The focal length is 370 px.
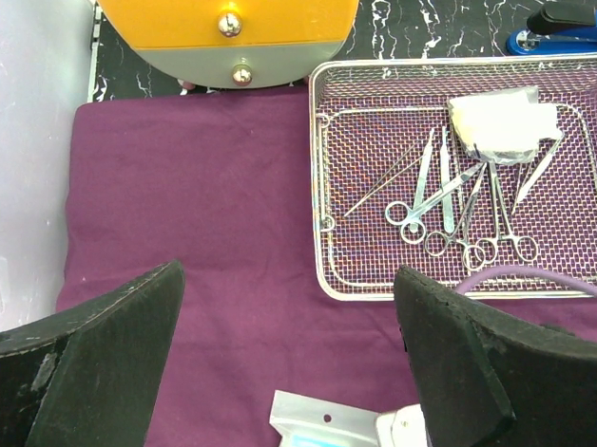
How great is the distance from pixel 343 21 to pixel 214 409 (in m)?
0.405

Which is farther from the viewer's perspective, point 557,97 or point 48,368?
point 557,97

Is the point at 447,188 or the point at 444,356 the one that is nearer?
the point at 444,356

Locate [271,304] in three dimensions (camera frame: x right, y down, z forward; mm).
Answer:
(-29, 88, 404)

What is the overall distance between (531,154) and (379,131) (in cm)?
16.2

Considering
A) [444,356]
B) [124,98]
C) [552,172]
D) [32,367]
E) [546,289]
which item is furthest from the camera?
[124,98]

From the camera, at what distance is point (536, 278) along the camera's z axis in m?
0.403

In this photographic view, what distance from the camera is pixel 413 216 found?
41.5cm

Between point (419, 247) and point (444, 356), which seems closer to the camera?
point (444, 356)

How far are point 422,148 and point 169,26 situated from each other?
11.68 inches

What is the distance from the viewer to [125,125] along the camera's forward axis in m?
0.458

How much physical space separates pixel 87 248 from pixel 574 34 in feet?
2.020

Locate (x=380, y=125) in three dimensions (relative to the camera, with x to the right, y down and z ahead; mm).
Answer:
(98, -116, 444)

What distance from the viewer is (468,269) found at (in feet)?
1.314

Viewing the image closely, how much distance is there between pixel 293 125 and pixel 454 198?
205 millimetres

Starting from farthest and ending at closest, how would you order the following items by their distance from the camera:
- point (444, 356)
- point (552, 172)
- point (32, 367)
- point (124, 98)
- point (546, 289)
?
point (124, 98) > point (552, 172) > point (546, 289) > point (444, 356) > point (32, 367)

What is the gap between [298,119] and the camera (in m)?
0.450

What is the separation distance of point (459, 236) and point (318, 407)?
23.6 centimetres

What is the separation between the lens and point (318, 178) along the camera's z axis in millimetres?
369

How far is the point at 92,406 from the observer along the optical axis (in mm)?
82

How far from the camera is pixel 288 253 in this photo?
41.6 centimetres

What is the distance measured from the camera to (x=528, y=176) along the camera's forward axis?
425mm

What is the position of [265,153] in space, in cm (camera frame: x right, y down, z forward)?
(-3.9, -8.4, 44.3)
